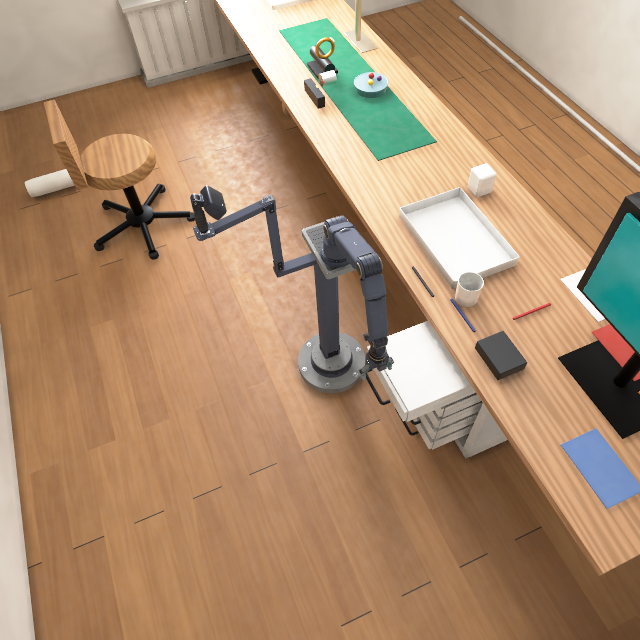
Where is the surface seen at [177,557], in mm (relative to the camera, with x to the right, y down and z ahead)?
(-631, 1052, 2462)

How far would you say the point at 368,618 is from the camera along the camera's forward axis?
2294 millimetres

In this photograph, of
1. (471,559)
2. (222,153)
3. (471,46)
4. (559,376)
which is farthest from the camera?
(471,46)

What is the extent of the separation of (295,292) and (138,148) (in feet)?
4.080

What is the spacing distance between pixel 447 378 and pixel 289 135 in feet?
8.629

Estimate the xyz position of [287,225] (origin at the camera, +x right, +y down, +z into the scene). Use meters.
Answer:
(-0.211, -0.613, 3.607)

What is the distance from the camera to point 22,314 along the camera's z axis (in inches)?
128.99

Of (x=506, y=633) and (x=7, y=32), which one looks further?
(x=7, y=32)

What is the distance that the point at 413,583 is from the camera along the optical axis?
2.363m

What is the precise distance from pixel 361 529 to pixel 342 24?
10.027 feet

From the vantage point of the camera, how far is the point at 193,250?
3.515 meters

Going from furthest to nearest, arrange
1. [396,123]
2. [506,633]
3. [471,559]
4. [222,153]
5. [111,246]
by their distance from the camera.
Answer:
[222,153] → [111,246] → [396,123] → [471,559] → [506,633]

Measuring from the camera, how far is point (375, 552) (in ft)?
8.007

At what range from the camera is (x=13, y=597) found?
2.250 metres

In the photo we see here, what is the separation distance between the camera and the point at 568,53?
4118 mm

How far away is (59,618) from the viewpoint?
234.1 centimetres

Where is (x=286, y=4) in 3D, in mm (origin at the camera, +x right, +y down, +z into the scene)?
(-225, -2124, 3741)

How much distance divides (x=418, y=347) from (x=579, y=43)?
10.099 ft

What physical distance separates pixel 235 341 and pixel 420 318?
105.0cm

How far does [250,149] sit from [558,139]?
222.3cm

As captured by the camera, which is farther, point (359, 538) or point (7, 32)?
point (7, 32)

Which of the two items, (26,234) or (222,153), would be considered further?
(222,153)

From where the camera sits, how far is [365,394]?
2885mm
